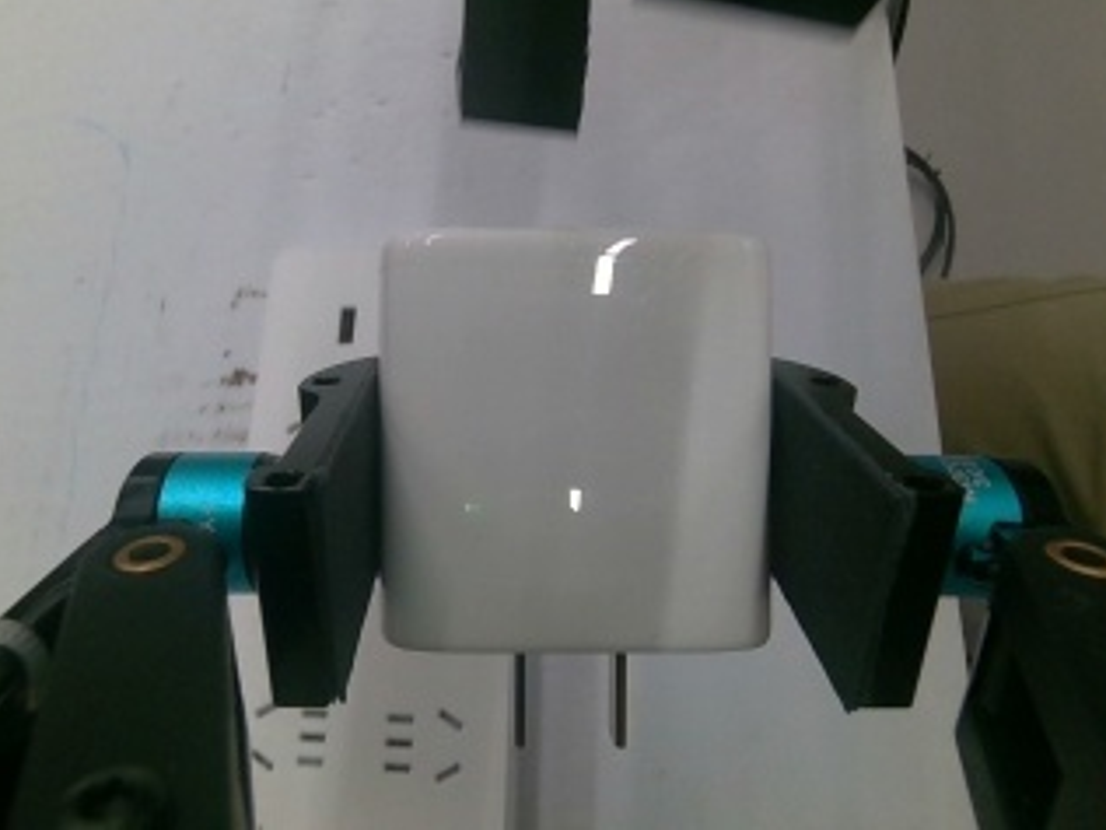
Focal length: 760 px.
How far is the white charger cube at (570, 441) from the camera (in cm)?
9.4
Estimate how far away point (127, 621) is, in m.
0.061
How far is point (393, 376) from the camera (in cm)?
9.2
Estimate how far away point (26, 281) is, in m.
0.303
